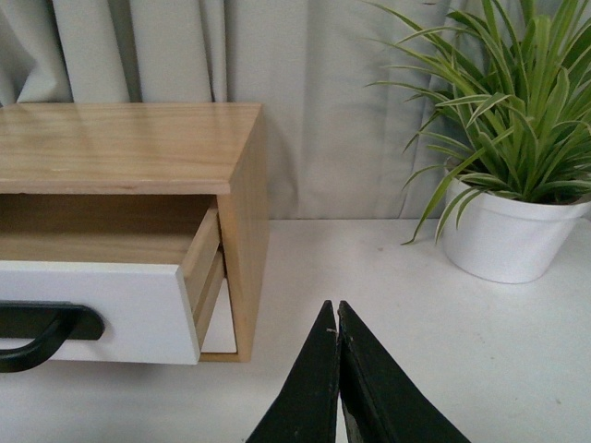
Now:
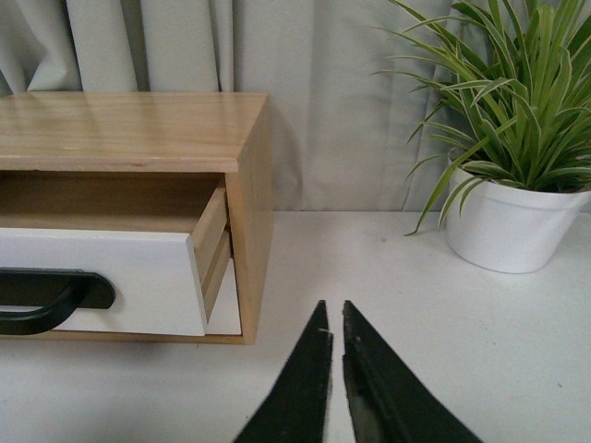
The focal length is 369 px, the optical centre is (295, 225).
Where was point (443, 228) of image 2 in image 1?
[441, 237]
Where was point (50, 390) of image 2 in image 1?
[41, 414]
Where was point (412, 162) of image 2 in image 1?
[408, 170]
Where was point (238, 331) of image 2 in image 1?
[233, 349]
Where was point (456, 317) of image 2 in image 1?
[454, 331]
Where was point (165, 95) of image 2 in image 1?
[158, 107]
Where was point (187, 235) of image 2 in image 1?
[177, 267]
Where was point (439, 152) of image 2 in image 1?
[435, 162]
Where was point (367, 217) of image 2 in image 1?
[364, 225]
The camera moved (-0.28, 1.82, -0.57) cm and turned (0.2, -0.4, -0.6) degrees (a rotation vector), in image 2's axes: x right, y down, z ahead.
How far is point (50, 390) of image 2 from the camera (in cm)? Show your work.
Match in image 1: (41, 414)
Lens distortion: small
Without the rotation = (41, 414) rotated by (-0.2, 0.4, 0.6) degrees = (42, 412)
Disparity in y = 412 − 390 = 22 px
Pixels from centre = 412 − 225 = 187 px
Depth = (focal length × move down − pixels from centre × move ahead) ÷ disparity = (369 × 1.82 − 187 × (-0.57)) ÷ 22 = (671.58 − (-106.59)) ÷ 22 = 778.17 ÷ 22 = 35.4 cm
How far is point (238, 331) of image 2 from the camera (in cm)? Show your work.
Match in image 1: (233, 349)
Lens distortion: small
Without the rotation = (233, 349) rotated by (-0.2, 0.4, 0.6) degrees = (234, 350)
Disparity in y = 350 − 331 = 19 px
Pixels from centre = 350 − 225 = 125 px
Depth = (focal length × move down − pixels from centre × move ahead) ÷ disparity = (369 × 1.82 − 125 × (-0.57)) ÷ 19 = (671.58 − (-71.25)) ÷ 19 = 742.83 ÷ 19 = 39.1 cm
